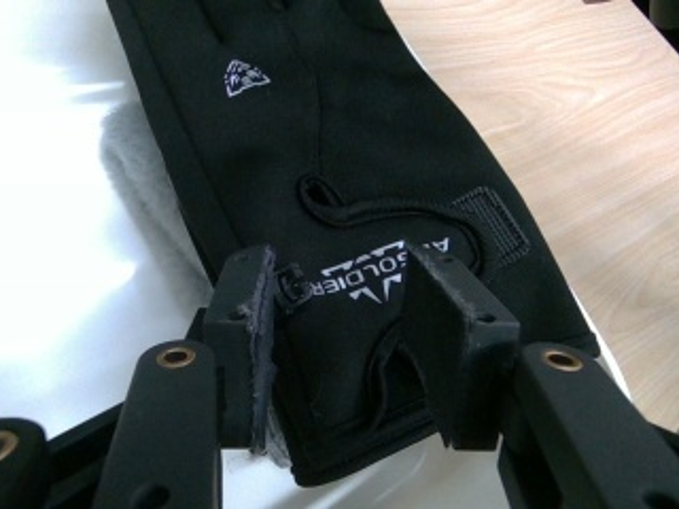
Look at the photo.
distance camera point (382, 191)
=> Somewhere near 14.4 centimeters.
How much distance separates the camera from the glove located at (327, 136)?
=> 14.7 centimeters from the camera.
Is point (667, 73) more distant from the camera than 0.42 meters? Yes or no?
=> Yes.
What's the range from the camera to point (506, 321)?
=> Roughly 7.4 centimeters.
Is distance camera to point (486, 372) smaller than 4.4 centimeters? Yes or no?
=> No.
